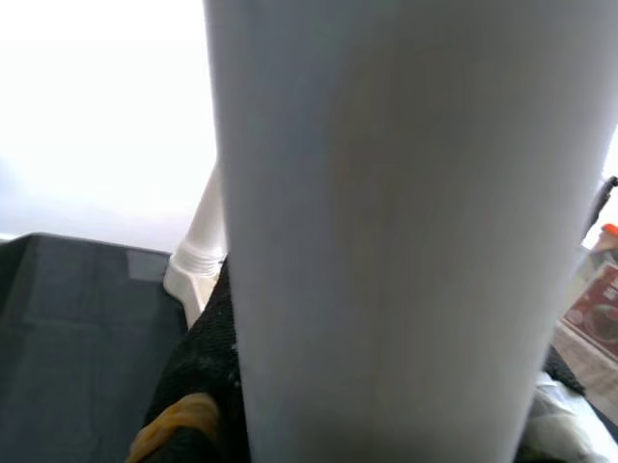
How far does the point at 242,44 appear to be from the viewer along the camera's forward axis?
0.045m

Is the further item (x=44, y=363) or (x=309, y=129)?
(x=44, y=363)

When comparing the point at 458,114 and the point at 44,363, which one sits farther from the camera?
the point at 44,363

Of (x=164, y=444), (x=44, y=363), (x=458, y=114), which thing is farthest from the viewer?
(x=44, y=363)

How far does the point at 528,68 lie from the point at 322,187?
25 millimetres

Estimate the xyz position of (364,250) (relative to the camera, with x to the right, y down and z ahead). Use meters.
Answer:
(0.007, 0.003, 0.046)

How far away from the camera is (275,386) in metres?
0.061

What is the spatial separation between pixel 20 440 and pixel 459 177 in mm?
281

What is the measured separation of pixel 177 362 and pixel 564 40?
69mm

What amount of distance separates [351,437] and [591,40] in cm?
5.9

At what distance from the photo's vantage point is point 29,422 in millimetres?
229

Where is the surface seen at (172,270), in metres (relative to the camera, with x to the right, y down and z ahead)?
(-0.148, 0.046, 0.420)

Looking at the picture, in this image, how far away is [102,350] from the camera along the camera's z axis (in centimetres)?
30.3

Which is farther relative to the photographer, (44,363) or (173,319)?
(173,319)

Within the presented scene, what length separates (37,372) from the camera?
258mm

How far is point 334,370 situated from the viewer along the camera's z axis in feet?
0.179

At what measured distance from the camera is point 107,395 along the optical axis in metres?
0.269

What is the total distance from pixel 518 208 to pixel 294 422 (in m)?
0.046

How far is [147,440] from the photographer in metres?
0.062

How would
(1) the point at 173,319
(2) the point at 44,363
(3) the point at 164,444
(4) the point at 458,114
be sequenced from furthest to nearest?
(1) the point at 173,319 > (2) the point at 44,363 > (3) the point at 164,444 > (4) the point at 458,114

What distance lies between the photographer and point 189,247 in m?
0.422

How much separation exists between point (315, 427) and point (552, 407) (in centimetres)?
4.0

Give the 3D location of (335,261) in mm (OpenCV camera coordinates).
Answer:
(3, 4, 48)
